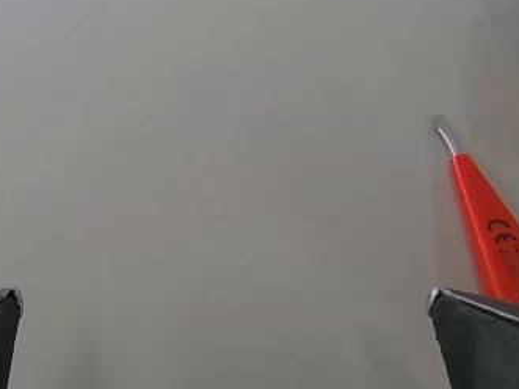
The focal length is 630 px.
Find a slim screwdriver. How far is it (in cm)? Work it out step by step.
Pixel: (505, 237)
Endpoints: (472, 255), (518, 221)
Span in pixels = sqrt((518 - 472)^2 + (255 - 221)^2) = 57 px
Physical span ≈ 1.4 cm
Distance from the camera = focal length * physical span / span in pixels = 630 * 1.4 / 57 = 15.5 cm
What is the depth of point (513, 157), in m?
0.159
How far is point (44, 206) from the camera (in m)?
0.171
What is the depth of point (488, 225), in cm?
15.2
